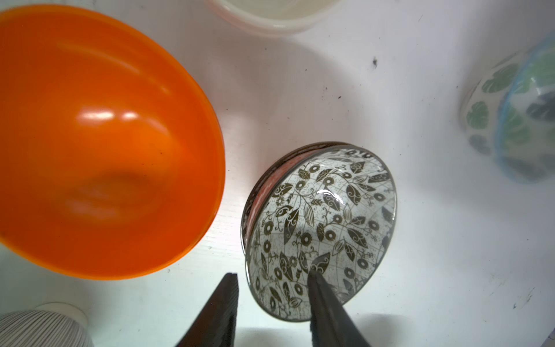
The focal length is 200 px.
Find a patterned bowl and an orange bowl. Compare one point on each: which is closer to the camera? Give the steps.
Patterned bowl: pixel (324, 216), depth ≈ 17.4 cm
Orange bowl: pixel (104, 143), depth ≈ 12.5 cm
Comparison: 12.5 < 17.4
Closer: orange bowl
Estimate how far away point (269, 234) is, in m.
0.16
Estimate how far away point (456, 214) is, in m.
0.24
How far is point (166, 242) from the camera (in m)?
0.11
